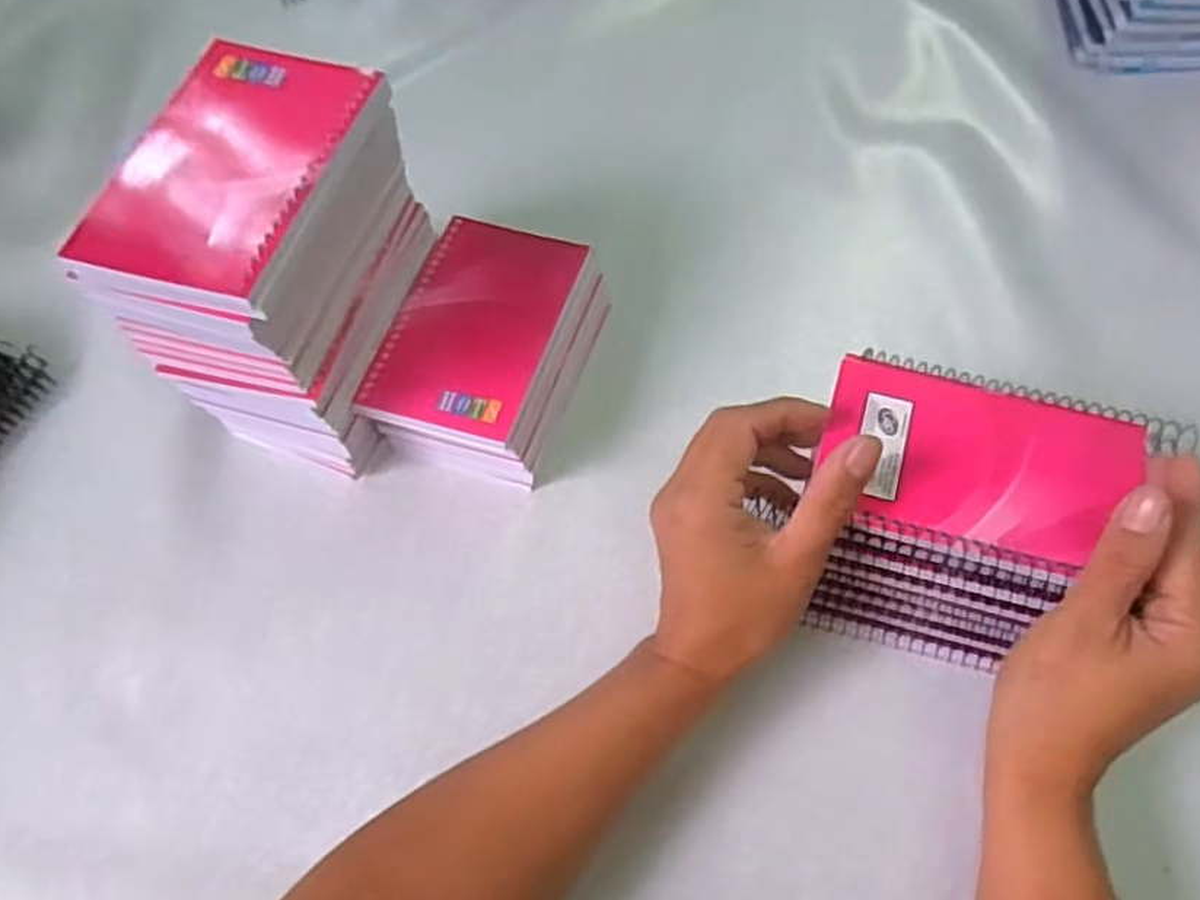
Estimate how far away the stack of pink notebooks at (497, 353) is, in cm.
44.3
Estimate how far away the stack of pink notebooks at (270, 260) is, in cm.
38.7
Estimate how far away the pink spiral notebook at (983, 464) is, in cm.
34.7
